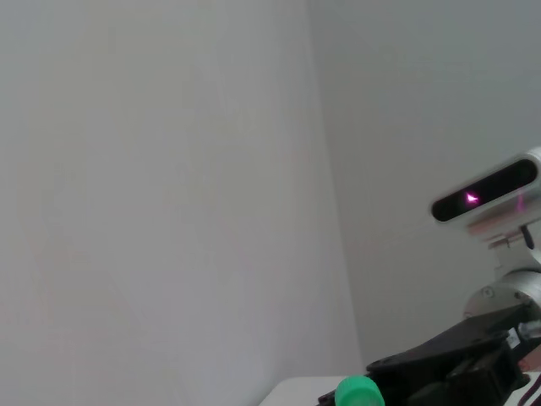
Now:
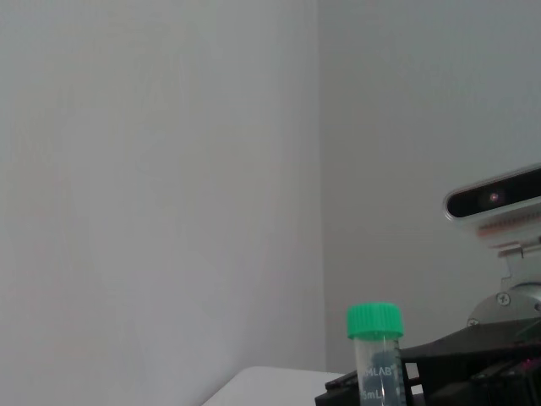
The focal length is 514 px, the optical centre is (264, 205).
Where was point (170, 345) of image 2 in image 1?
[203, 366]
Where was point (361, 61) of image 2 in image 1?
[355, 66]
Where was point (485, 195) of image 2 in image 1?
[462, 199]
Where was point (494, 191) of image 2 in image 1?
[469, 194]
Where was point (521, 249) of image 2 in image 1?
[506, 240]
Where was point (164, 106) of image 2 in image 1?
[169, 138]
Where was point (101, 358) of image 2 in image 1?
[138, 386]
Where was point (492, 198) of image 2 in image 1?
[468, 200]
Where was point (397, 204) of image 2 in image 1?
[409, 200]
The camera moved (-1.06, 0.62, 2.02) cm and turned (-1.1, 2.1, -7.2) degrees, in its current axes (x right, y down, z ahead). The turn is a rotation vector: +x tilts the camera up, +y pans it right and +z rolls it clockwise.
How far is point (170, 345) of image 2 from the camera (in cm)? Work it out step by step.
Match in image 1: (203, 366)
Lens distortion: small
With the camera's turn undone = (203, 366) rotated by (1.1, -2.1, 7.2) degrees = (165, 346)
Disparity in x = 165 - 170 = -5 px, too small to triangulate
Depth by eye ≈ 59.5 cm
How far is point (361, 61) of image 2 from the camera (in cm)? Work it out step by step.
Match in image 1: (355, 66)
Lens distortion: small
With the camera's turn undone = (355, 66) rotated by (1.1, -2.1, 7.2) degrees = (353, 68)
Disparity in x = 353 - 361 = -8 px, too small to triangulate
Depth by eye ≈ 93.8 cm
